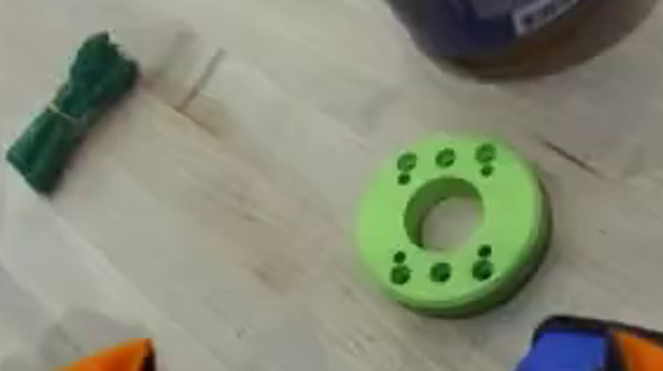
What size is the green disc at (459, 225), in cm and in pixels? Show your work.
True size ≈ 8.9 cm
Edges: (358, 225), (548, 225)
Size in pixels = 548 - 358 = 190 px
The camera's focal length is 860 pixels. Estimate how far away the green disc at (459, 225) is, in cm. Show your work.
Distance from the camera = focal length · true size / size in pixels = 860 · 8.9 / 190 = 40.3 cm
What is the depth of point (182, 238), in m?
0.472
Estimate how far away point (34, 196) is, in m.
0.524
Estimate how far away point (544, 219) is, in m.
0.385
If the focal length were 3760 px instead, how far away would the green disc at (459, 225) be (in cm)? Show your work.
Distance from the camera = focal length · true size / size in pixels = 3760 · 8.9 / 190 = 176.1 cm
